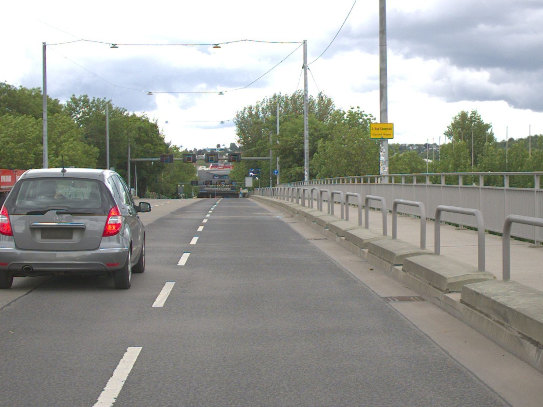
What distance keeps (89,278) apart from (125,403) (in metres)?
6.02

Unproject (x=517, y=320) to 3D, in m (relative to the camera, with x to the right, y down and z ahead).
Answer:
(2.16, 1.02, 10.25)

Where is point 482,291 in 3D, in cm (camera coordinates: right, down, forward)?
(236, 98, 1302)

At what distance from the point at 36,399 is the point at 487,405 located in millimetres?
3116

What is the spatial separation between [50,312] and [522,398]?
631 centimetres

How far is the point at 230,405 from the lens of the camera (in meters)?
7.93

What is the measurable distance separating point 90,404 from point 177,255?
14.3m

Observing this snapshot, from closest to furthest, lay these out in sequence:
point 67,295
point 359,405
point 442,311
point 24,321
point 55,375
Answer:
point 359,405 < point 55,375 < point 24,321 < point 442,311 < point 67,295

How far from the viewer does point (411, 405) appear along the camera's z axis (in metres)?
8.01

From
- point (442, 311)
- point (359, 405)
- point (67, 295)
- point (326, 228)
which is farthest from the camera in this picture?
point (326, 228)

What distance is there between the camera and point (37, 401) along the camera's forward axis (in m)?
7.92

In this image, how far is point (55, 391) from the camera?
828 centimetres

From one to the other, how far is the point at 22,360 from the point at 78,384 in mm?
1212

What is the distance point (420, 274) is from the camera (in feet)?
50.9

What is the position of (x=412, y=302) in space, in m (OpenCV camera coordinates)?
(1.73, 1.20, 14.30)

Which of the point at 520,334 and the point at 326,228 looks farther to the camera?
the point at 326,228

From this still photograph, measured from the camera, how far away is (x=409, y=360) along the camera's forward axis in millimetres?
9940

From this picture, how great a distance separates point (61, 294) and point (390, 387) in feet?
22.9

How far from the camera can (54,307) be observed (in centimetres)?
1354

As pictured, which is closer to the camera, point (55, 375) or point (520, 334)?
point (55, 375)

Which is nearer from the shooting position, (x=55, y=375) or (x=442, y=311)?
(x=55, y=375)

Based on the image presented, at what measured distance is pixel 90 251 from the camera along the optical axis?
1394 centimetres

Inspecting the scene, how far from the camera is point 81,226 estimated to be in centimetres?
1393
